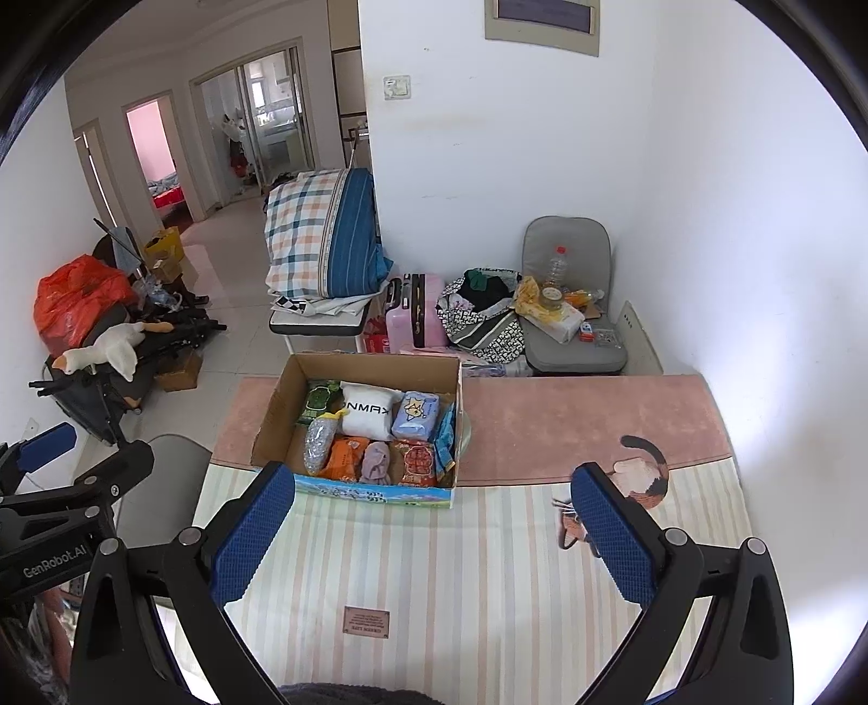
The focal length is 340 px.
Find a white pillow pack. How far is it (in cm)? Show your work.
Pixel: (367, 414)
Endpoints: (363, 436), (372, 385)
Size in the image = sqrt((372 - 363)^2 + (436 - 385)^2) = 52 px
Real size ≈ 10.0 cm
Depth = focal length * real size / size in the image = 340 * 10.0 / 52 = 65.4 cm
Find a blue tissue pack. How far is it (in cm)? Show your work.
Pixel: (415, 414)
Endpoints: (396, 413), (437, 420)
Size in the image = sqrt((437 - 396)^2 + (420 - 413)^2) = 42 px
Real size ≈ 7.6 cm
Depth = focal length * real size / size in the image = 340 * 7.6 / 42 = 61.5 cm
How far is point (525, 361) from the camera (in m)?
1.206
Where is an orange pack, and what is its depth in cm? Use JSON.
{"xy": [344, 459], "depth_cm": 54.9}
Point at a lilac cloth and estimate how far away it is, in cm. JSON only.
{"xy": [375, 462], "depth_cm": 53.8}
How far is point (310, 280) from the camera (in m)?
1.225
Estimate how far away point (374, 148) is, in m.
0.979
